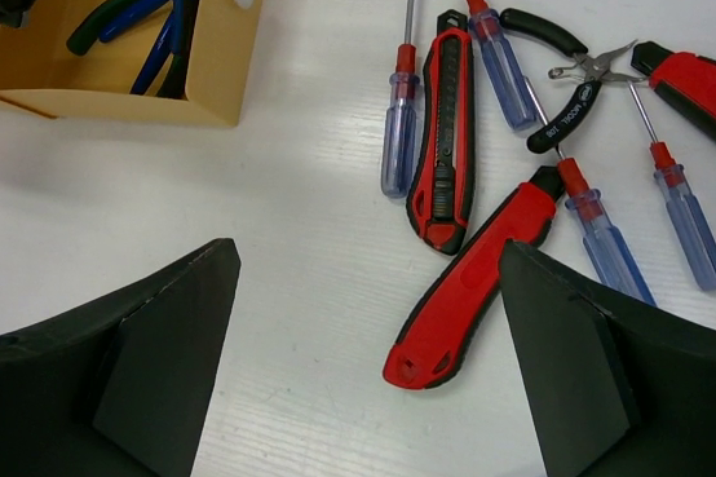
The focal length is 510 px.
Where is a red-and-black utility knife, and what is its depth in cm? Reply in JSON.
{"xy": [440, 201], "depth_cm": 30.5}
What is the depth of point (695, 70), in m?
0.283
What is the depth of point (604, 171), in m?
0.299
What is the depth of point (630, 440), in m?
0.073
